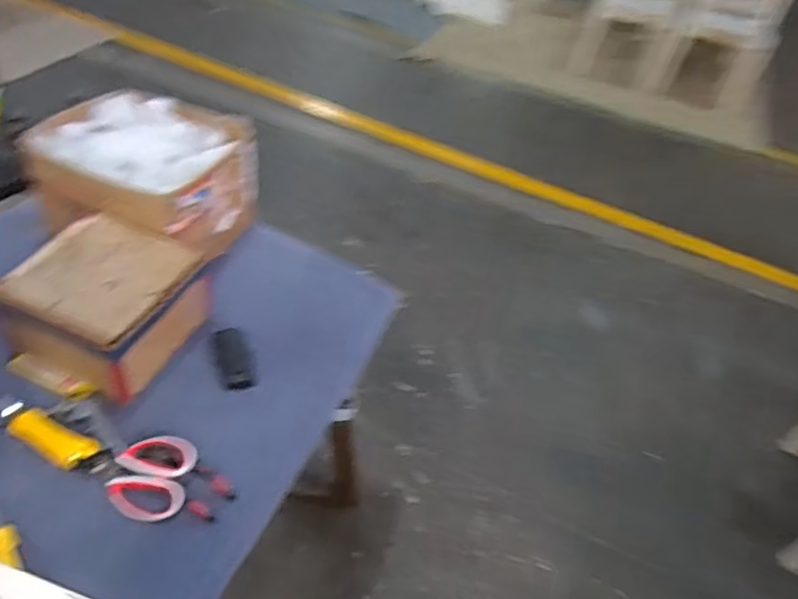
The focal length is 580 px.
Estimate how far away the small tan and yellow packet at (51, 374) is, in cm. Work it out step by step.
Opposite edges: (10, 359), (90, 396)
Physical span ≈ 12.6 cm
Apparent span = √((90 − 10)² + (396 − 359)²) = 88 px
Distance = focal length × physical span / apparent span = 580 × 12.6 / 88 = 83.0 cm
